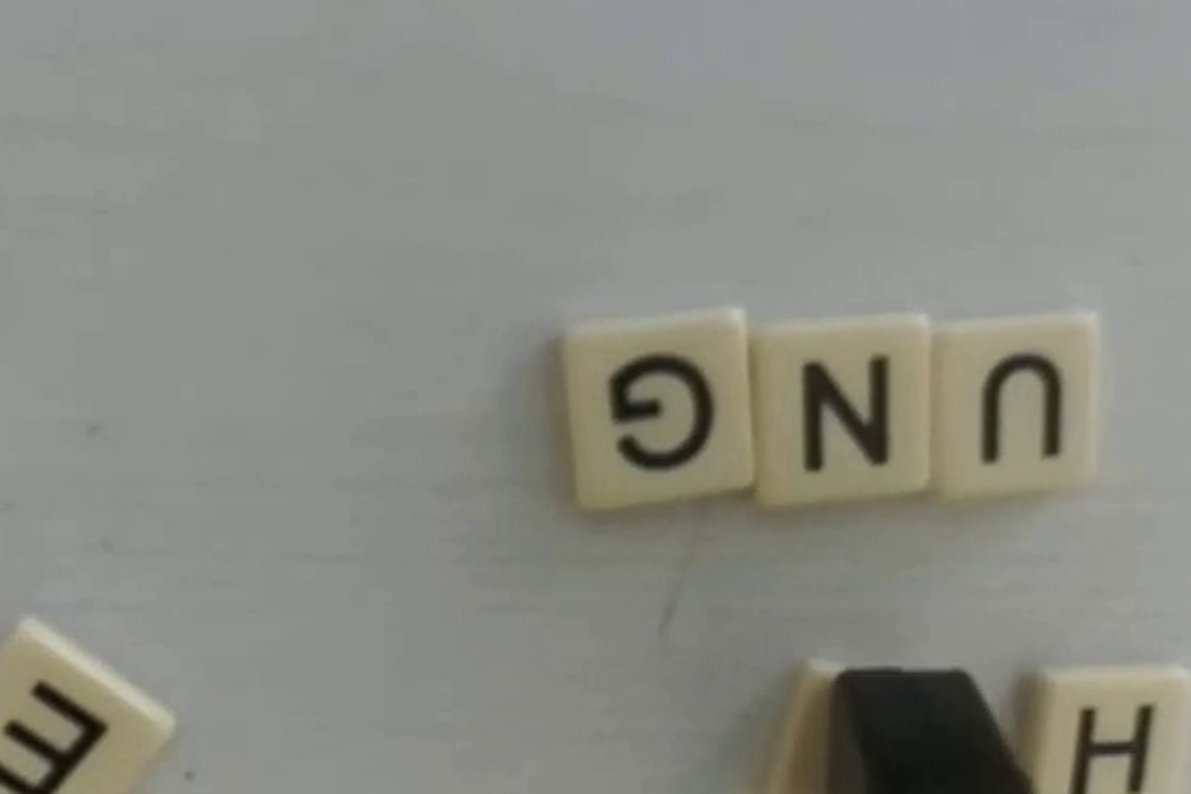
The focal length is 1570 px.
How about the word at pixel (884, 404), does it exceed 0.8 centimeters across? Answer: Yes
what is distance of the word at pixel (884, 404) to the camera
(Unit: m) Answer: 0.163 meters
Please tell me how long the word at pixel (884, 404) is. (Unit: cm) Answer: 5.6 centimeters
